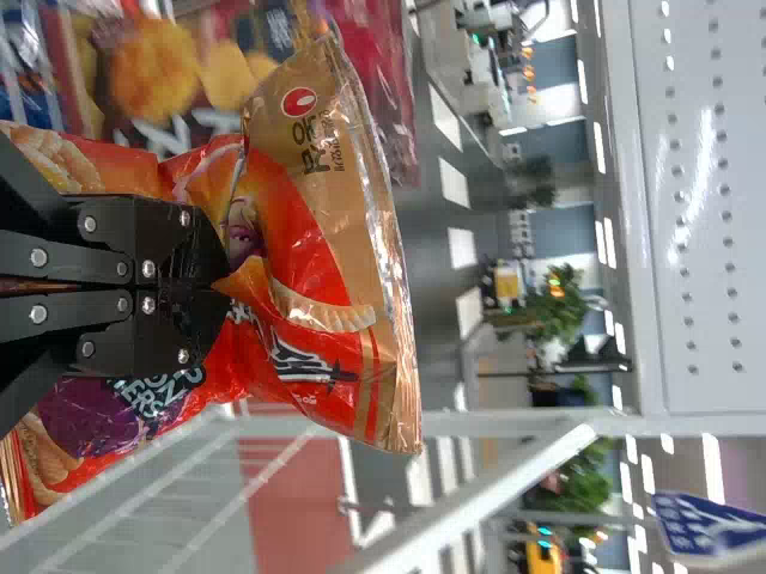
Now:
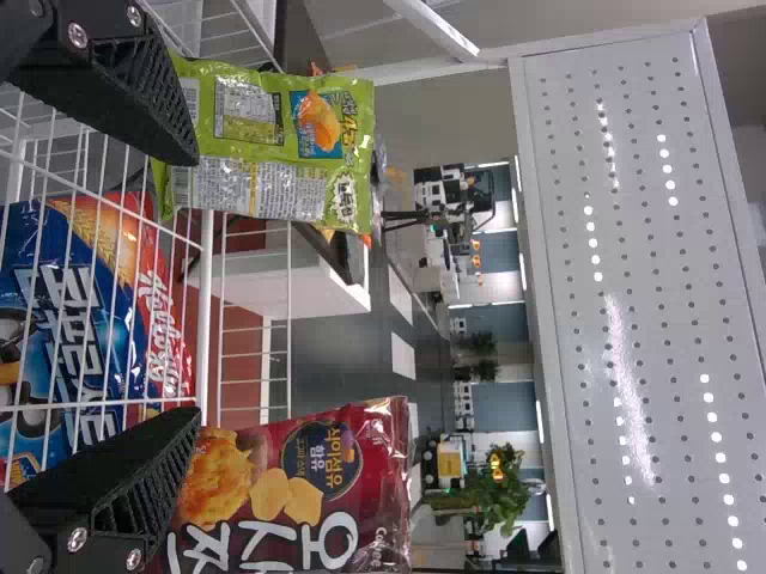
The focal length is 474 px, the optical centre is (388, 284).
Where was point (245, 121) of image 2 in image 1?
out of view
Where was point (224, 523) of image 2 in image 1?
[179, 116]
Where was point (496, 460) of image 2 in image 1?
[554, 279]
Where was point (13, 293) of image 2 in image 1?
out of view
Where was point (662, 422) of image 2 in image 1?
out of view
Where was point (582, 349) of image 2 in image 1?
out of view
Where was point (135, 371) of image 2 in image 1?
out of view
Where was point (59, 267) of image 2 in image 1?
out of view
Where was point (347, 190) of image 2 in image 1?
out of view
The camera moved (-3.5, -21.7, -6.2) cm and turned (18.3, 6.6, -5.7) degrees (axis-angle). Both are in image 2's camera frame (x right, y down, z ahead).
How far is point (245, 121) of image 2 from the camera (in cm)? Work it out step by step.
Same point in image 1: out of view, so can't triangulate
Estimated depth: about 45.5 cm
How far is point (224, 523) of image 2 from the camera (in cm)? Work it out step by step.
Same point in image 1: (179, 116)
Lens distortion: small
With the camera's turn undone = (179, 116) rotated by (-18.3, -6.6, 5.7) degrees = (137, 247)
Shift in y = 247 - 523 = -276 px
Pixels from centre = 247 - 284 = -37 px
Depth = (focal length * move down - pixels from centre * move ahead) / shift = (474 * (-21.7) - (-37) * (-6.2)) / (-276) = (-10285.8 - 229.4) / (-276) = -10515.2 / (-276) = 38.1 cm
